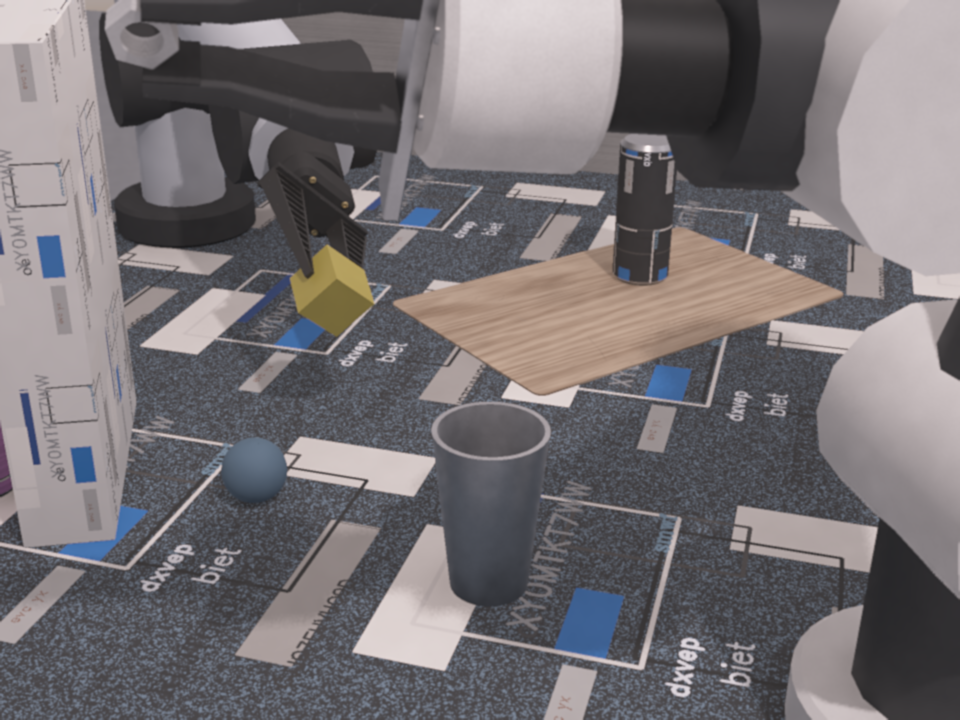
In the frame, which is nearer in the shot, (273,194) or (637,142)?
(273,194)

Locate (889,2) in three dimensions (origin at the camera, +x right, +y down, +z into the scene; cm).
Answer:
(12.4, -10.8, 36.7)

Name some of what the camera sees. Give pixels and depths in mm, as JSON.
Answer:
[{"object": "block", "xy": [332, 292], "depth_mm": 824}, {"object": "cup", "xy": [490, 496], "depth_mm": 663}]

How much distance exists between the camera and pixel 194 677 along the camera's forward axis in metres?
0.648

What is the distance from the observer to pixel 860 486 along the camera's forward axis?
55.4cm

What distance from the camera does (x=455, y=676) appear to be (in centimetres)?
65.1

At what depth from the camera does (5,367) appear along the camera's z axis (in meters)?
0.699

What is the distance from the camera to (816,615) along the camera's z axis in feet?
2.298

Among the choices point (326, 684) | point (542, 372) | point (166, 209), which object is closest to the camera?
point (326, 684)

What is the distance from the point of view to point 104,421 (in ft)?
2.466

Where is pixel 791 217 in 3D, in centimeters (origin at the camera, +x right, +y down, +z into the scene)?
(33.9, -15.5, 132.2)

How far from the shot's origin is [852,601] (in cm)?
71.3

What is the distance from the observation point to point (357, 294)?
0.831m

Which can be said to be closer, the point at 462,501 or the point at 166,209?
the point at 462,501

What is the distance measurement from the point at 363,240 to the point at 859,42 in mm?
612

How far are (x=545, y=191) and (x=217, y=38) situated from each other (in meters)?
0.470

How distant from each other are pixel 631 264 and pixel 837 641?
55.5 centimetres

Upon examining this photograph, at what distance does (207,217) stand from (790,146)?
89.9cm
